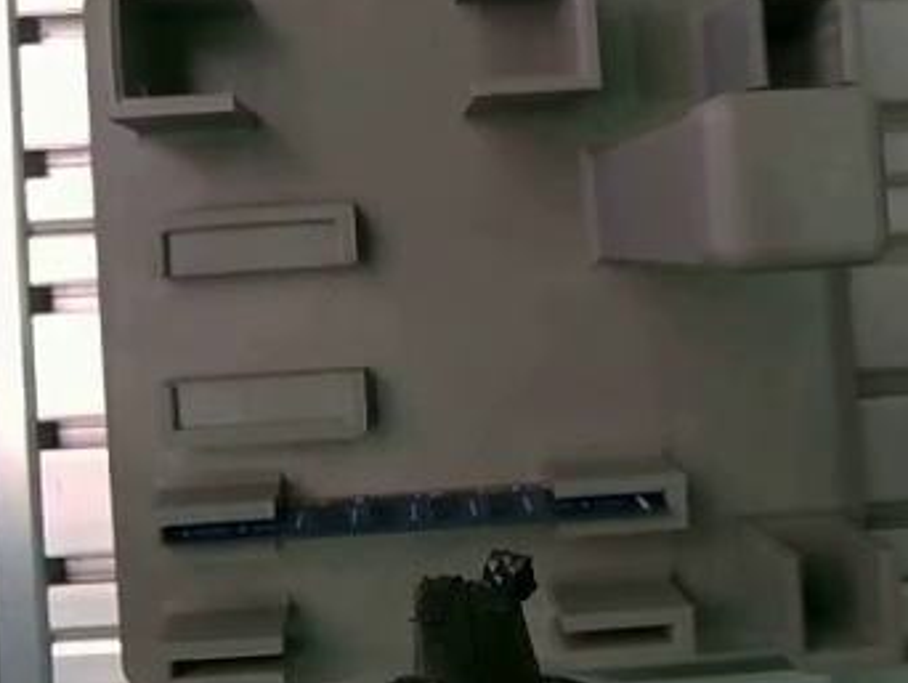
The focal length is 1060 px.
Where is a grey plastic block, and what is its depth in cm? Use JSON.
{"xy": [256, 237], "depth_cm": 29.4}
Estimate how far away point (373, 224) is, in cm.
30.4
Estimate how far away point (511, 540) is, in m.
0.301
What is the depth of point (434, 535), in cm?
30.2
